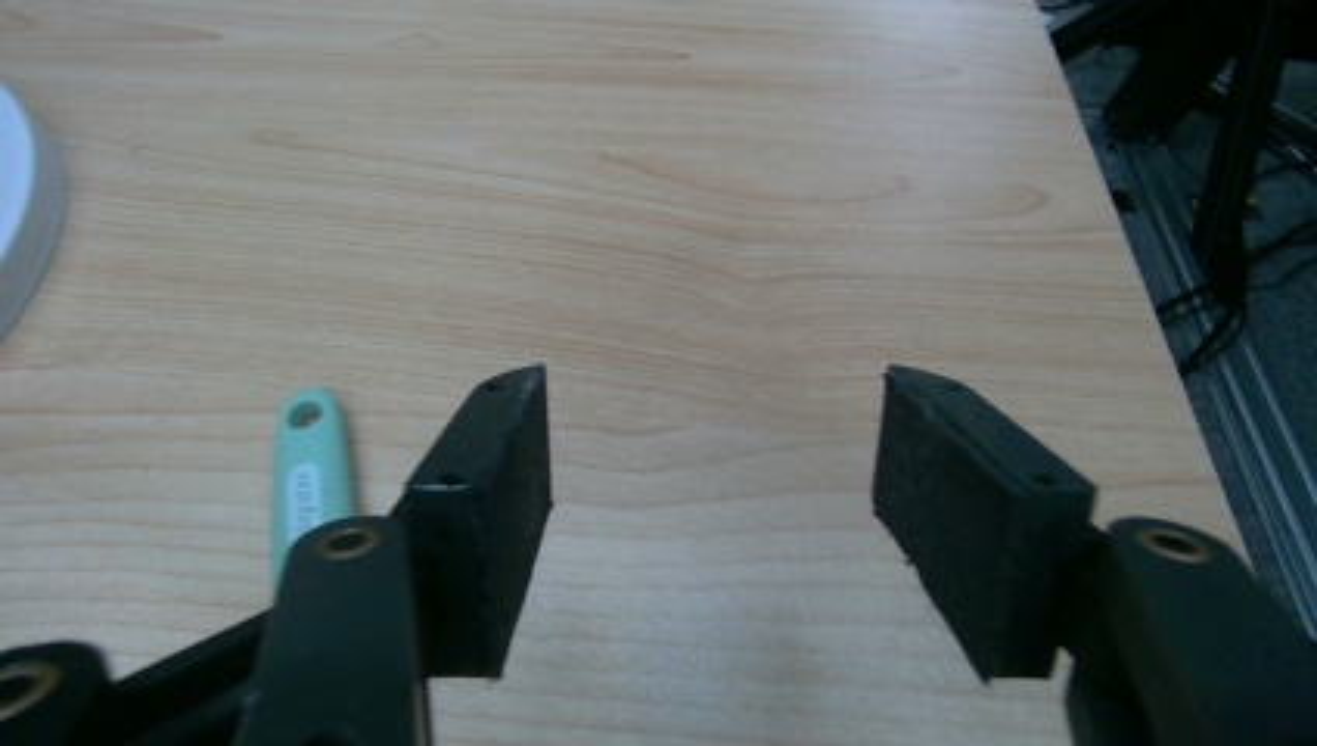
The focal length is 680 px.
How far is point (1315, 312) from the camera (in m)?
0.990
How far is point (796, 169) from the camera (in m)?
0.214
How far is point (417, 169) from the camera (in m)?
0.214
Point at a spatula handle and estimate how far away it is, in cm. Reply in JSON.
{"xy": [305, 467], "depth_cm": 15.0}
